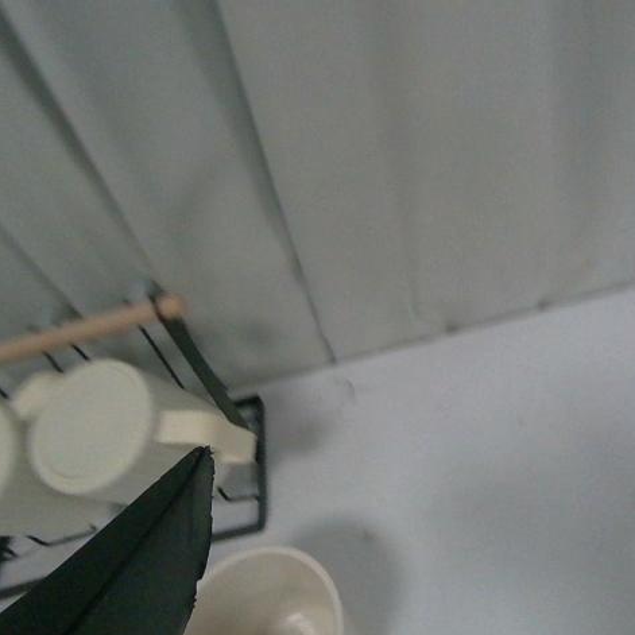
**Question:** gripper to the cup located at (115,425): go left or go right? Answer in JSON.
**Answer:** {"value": "left"}

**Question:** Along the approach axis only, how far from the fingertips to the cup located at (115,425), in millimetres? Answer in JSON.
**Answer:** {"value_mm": 164}

